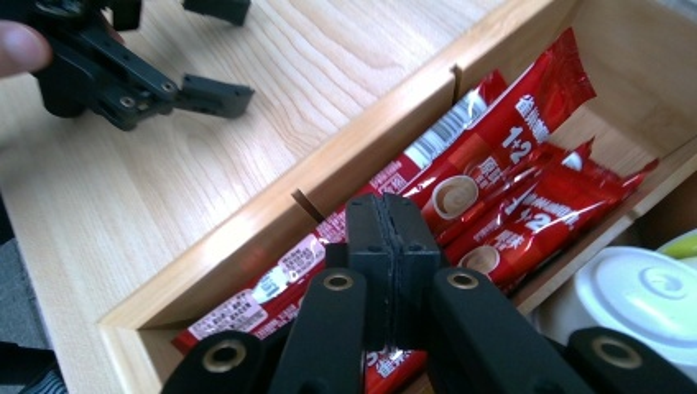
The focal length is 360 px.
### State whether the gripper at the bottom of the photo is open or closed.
Closed

### How far away does the white lidded cup at (650, 296) sit from the point where this was shot?
91 mm

### What depth would a depth sensor at the camera report for pixel (360, 163)?
125 mm

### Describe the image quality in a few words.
Slightly soft and grainy

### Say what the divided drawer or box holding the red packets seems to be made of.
Light-coloured wood

### What distance is the red coffee sachets at (500, 173) from the camera at?
126 mm

